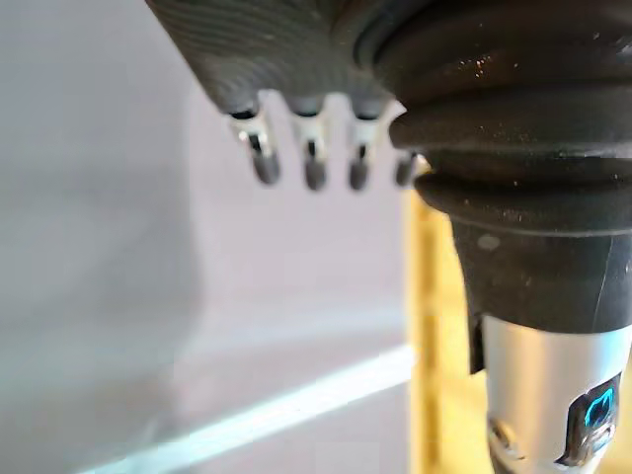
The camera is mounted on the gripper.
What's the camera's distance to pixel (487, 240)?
about 8.6 cm
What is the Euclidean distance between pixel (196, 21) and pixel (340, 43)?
about 3.6 cm
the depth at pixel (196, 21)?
about 7.0 cm
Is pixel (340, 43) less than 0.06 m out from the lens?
no
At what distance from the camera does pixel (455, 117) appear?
about 6.0 cm
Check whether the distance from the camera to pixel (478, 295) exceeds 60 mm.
yes
